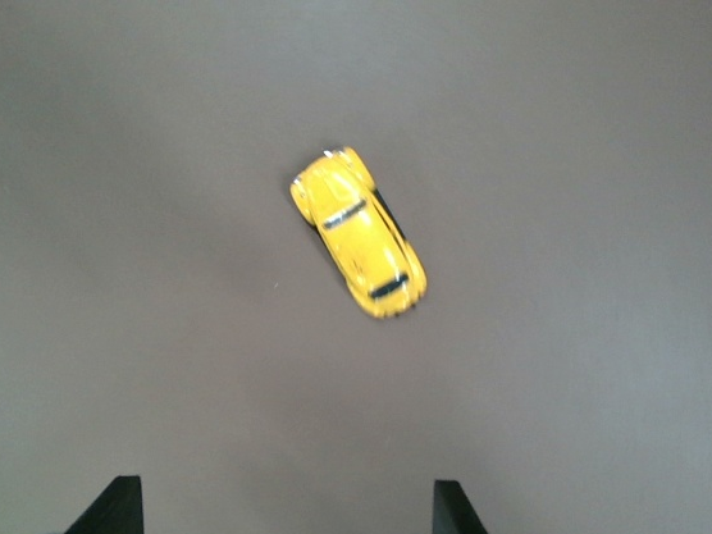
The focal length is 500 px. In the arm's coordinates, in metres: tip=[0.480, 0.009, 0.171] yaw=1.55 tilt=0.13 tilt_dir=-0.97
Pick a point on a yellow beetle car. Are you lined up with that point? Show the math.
Yellow beetle car: at (337, 197)
Going straight down, the gripper lands at: (332, 348)
Offset right in the picture ≈ 0.005 m
Offset up in the picture ≈ 0.099 m
Picture right, in the arm's axes = (cos(yaw), sin(yaw)) = (cos(1.55), sin(1.55)) = (0.021, 1.000)
Picture up, in the arm's axes = (-sin(yaw), cos(yaw)) = (-1.000, 0.021)
Move = offset right * picture right + offset up * picture up = 0.005 * (0.021, 1.000) + 0.099 * (-1.000, 0.021) = (-0.099, 0.007) m
Target = tip + move = (0.480, 0.009) + (-0.099, 0.007) = (0.381, 0.016) m
Length of the move = sqrt((-0.099)^2 + 0.007^2) = 0.099 m
Lined up (within 0.02 m)? 0.099 >= 0.02, so no
